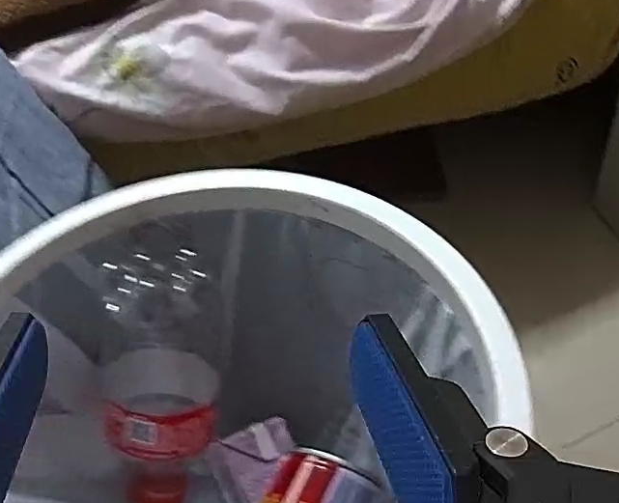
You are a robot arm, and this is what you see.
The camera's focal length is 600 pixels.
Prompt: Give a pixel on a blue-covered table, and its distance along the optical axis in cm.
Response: I can't answer that: there isn't a blue-covered table in the photo.

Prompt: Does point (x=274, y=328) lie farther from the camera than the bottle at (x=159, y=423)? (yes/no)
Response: Yes

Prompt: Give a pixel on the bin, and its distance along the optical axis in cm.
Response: (x=432, y=244), 24 centimetres

